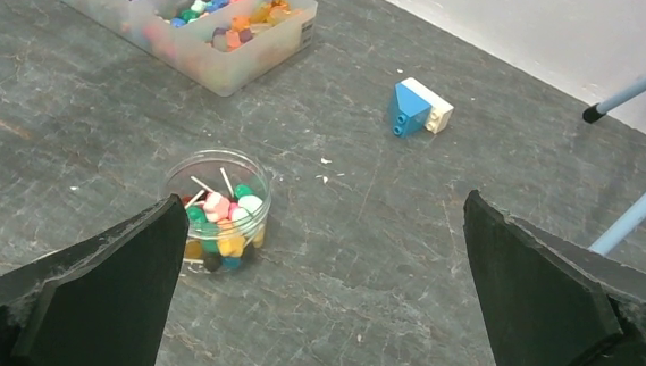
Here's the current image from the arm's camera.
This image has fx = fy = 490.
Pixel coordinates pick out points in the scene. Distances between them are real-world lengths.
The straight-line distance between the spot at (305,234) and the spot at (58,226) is 0.199 meters.
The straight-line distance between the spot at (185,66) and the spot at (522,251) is 0.489 meters.
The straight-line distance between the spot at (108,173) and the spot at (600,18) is 0.606 meters.
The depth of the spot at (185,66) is 0.532 meters.
